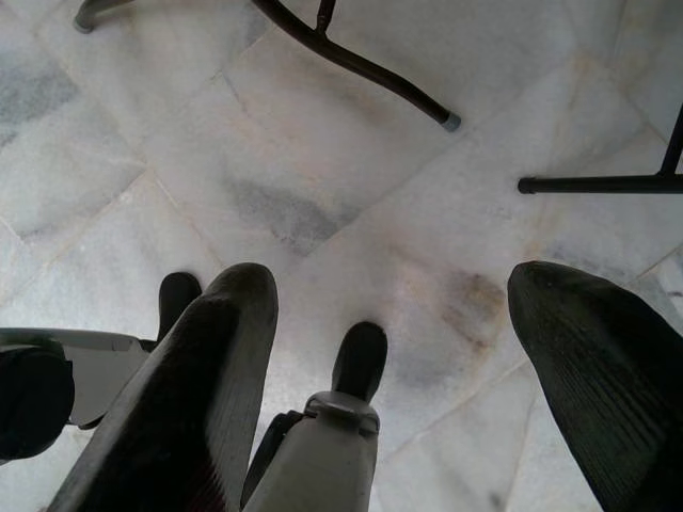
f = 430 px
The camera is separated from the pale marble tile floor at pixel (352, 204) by 26 inches.
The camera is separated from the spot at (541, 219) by 25 inches.
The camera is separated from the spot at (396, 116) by 26 inches.
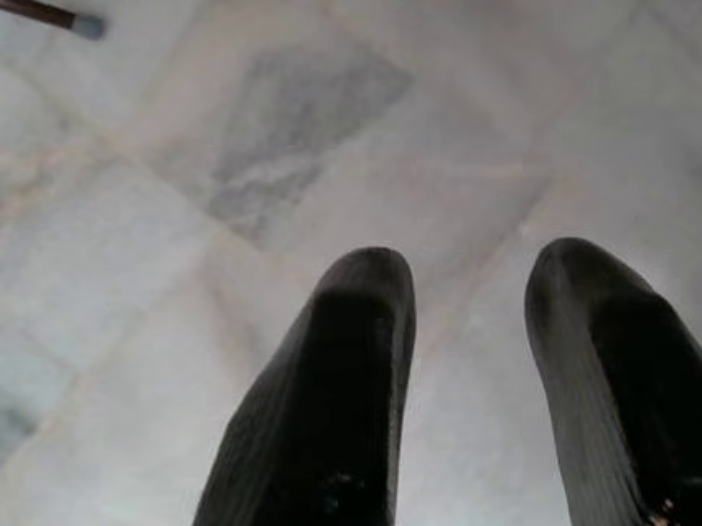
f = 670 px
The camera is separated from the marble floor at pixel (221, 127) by 30 inches.
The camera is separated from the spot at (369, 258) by 4 inches.
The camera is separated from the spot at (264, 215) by 29 inches.
